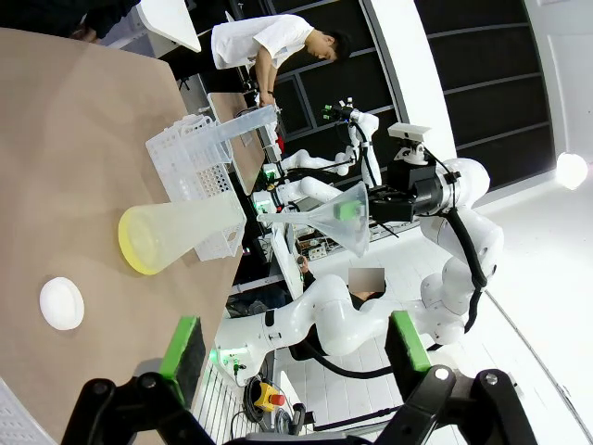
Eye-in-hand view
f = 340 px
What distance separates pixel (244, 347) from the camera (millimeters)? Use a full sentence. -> Pixel (244, 347) is at a depth of 865 mm.
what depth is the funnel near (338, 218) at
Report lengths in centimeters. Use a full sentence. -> In camera coordinates, the funnel near (338, 218) has a depth of 45.1 cm.
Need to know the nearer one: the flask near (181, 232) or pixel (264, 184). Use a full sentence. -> Of the flask near (181, 232) and pixel (264, 184), the one in front from the camera's view is the flask near (181, 232).
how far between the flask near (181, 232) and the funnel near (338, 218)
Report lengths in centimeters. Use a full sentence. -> The real-world distance between the flask near (181, 232) and the funnel near (338, 218) is approximately 21.3 cm.
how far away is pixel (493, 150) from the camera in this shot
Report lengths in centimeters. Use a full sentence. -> Pixel (493, 150) appears at a camera distance of 450.2 cm.
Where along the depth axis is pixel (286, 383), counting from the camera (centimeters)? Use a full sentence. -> Pixel (286, 383) lies at roughly 123.6 cm from the camera.
